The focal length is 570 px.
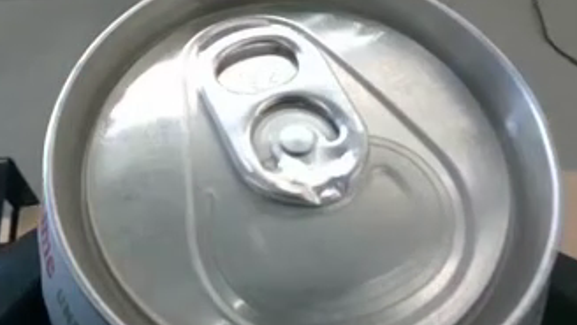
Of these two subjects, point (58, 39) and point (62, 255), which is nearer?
point (62, 255)

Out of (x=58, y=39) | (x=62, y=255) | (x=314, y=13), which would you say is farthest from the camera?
(x=58, y=39)

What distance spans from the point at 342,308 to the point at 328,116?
0.025 metres

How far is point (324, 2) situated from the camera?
0.283 feet

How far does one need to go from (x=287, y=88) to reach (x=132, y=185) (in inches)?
0.96

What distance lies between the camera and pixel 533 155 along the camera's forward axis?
8.0cm

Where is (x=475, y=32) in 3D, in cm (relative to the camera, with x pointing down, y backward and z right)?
(-1.9, -8.4, 2.6)

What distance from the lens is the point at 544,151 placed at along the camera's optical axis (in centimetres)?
7.9

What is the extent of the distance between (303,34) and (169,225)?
0.113 ft

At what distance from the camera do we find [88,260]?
6.6cm

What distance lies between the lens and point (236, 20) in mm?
82

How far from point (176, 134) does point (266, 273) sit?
21 mm

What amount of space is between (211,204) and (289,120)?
1.6cm

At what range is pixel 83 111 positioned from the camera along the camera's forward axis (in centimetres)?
7.4

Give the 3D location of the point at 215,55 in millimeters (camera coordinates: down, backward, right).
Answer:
(-15, -79, -10)

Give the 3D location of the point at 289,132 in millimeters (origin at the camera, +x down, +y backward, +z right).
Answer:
(-4, -74, 0)

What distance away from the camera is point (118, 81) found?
77 millimetres

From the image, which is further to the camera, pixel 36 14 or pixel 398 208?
pixel 36 14

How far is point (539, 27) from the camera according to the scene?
1.687 metres

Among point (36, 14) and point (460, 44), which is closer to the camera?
point (460, 44)

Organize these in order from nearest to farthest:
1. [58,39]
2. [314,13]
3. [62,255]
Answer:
[62,255], [314,13], [58,39]

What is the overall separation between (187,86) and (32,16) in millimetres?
1726

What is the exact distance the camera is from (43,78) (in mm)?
1465
